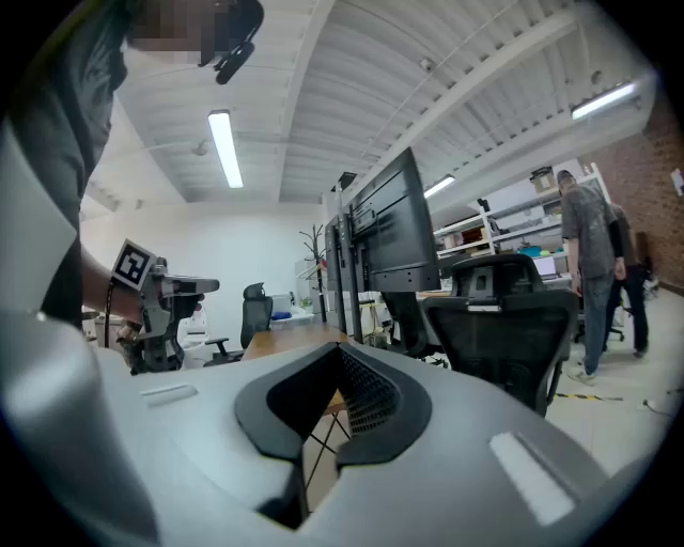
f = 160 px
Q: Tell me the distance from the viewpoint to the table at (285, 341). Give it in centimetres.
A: 87.7 centimetres.
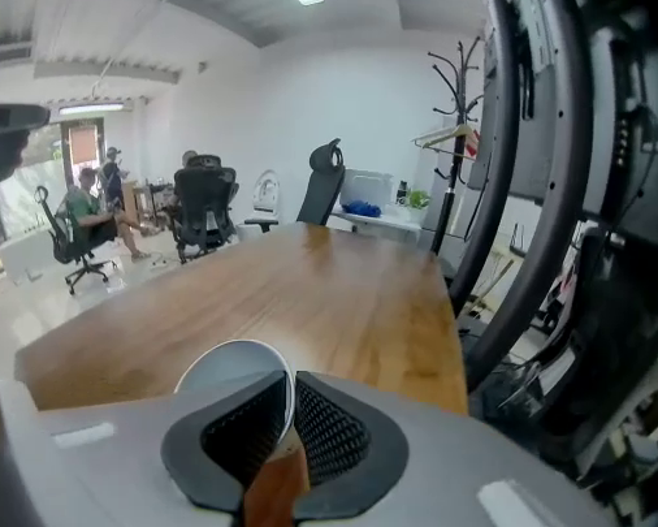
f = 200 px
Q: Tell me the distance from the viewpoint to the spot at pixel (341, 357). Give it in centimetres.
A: 23.1 centimetres.
